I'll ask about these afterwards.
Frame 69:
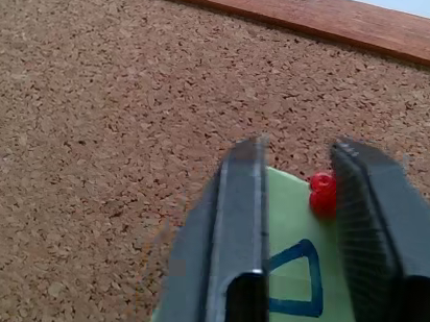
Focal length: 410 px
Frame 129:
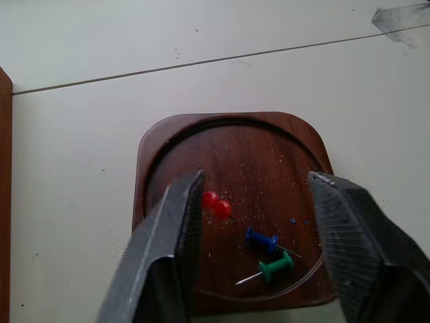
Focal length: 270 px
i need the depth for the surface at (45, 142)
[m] Approximately 0.151 meters
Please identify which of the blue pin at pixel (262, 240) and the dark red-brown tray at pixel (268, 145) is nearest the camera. The blue pin
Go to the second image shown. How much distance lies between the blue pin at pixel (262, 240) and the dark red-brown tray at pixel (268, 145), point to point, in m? Approximately 0.054 meters
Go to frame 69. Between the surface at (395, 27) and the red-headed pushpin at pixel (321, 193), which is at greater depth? The surface at (395, 27)
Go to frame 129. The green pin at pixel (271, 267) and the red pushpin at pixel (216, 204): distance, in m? Approximately 0.039 meters
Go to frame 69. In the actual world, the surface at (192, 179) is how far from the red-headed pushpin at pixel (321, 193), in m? Approximately 0.034 meters
